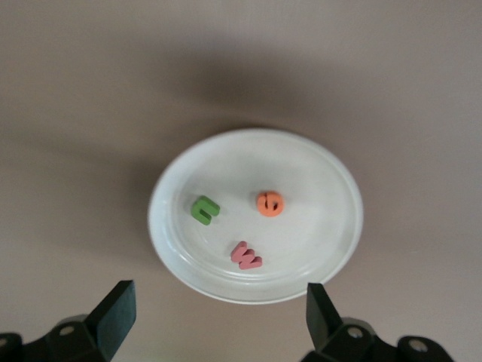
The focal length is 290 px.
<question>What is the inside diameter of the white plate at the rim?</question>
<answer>about 0.190 metres</answer>
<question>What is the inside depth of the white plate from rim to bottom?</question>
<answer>about 0.021 metres</answer>
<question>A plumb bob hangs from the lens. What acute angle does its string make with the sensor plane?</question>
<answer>about 64°</answer>
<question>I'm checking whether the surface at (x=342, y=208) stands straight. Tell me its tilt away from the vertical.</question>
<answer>about 58°</answer>
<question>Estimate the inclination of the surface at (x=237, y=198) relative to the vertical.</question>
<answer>about 89°</answer>
